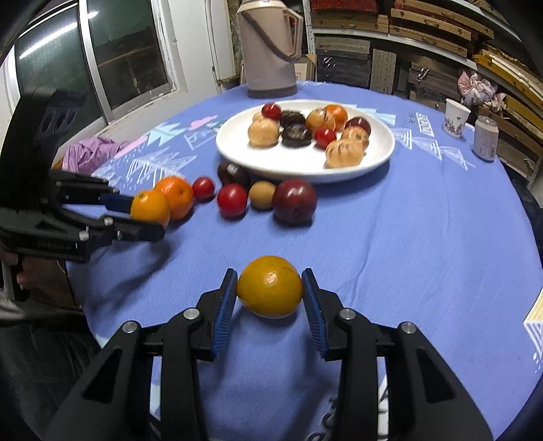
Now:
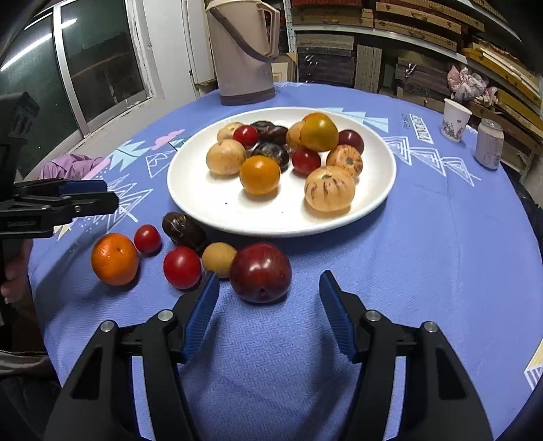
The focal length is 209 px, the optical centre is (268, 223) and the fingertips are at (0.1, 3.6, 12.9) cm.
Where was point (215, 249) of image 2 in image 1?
[260, 185]
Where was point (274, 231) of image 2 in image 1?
[304, 172]
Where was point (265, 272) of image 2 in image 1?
[299, 195]
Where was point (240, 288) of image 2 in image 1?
[279, 209]
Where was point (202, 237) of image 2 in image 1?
[248, 182]
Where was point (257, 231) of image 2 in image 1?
[291, 172]
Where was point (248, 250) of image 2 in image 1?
[286, 183]
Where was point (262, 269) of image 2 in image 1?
[297, 193]
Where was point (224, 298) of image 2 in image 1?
[266, 224]
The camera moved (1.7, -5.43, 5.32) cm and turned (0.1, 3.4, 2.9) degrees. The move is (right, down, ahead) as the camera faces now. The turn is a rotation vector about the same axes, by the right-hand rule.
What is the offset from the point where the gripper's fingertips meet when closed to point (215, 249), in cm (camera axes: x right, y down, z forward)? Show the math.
In image 1: (260, 185)
Lens distortion: small
Corrected for the turn = (260, 185) rotated by (-0.1, -3.4, -2.9) degrees = (246, 186)
Parallax in y = 186 - 249 = -63 px
Pixels from centre = 186 - 223 = -37 px
Depth = (focal length * move down - pixels from centre * move ahead) / parallax = (209 * (-5.43) - (-37) * 5.32) / (-63) = (-1134.87 - (-196.84)) / (-63) = -938.03 / (-63) = 14.9 cm
Right of the camera = (x - centre x) * depth / focal length = (215 - 268) * 14.9 / 209 = -3.8 cm
Down from the camera = (y - centre y) * depth / focal length = (249 - 223) * 14.9 / 209 = 1.9 cm
From the fingertips = (right, down, depth) - fingertips = (-3.8, 1.9, 14.9) - (0.1, 3.6, 12.9) = (-3.9, -1.7, 2.0) cm
Between the fingers? no
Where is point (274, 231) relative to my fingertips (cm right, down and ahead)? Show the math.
In image 1: (304, 172)
Lens distortion: small
Corrected for the turn = (304, 172) rotated by (-0.1, -3.4, -2.9) degrees = (289, 171)
Parallax in y = 171 - 231 = -60 px
Pixels from centre = 171 - 223 = -52 px
Depth = (focal length * move down - pixels from centre * move ahead) / parallax = (209 * (-5.43) - (-52) * 5.32) / (-60) = (-1134.87 - (-276.64)) / (-60) = -858.23 / (-60) = 14.3 cm
Right of the camera = (x - centre x) * depth / focal length = (274 - 268) * 14.3 / 209 = 0.4 cm
Down from the camera = (y - centre y) * depth / focal length = (231 - 223) * 14.3 / 209 = 0.5 cm
From the fingertips = (right, down, depth) - fingertips = (0.4, 0.5, 14.3) - (0.1, 3.6, 12.9) = (0.3, -3.1, 1.4) cm
Between the fingers? no
